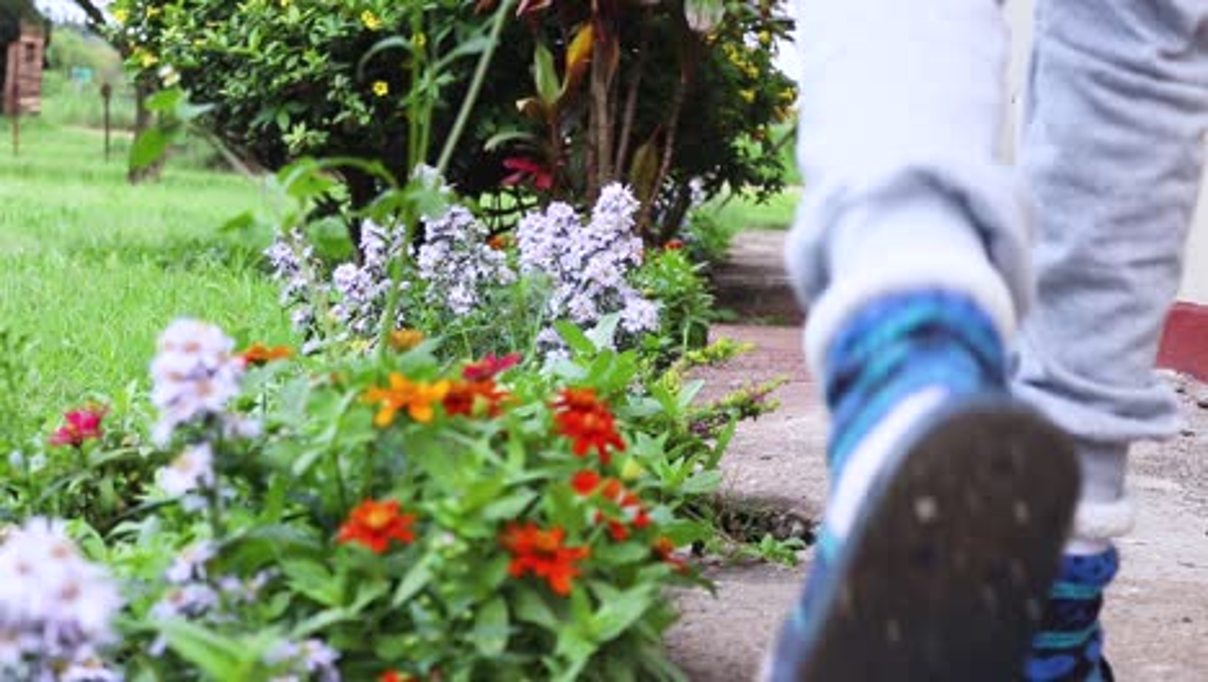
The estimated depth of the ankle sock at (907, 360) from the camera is 1.6 m.
